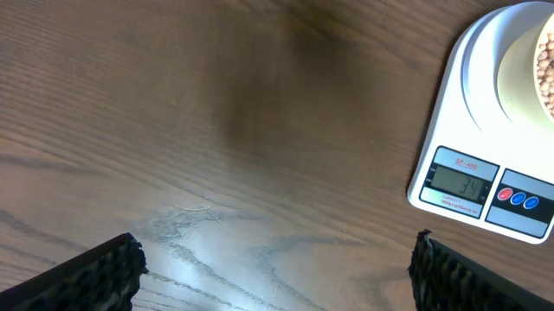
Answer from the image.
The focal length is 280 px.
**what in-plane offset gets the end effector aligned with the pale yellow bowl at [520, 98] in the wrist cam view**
198 millimeters to the right; 15 millimeters up.

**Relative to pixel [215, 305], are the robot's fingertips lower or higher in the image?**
Higher.

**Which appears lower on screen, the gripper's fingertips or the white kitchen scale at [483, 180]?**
The gripper's fingertips.

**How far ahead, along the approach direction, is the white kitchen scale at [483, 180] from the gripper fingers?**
Roughly 158 millimeters.

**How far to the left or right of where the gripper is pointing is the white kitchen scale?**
195 millimeters to the right.

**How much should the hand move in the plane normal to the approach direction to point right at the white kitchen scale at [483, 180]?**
195 millimeters to the right; 66 millimeters down.

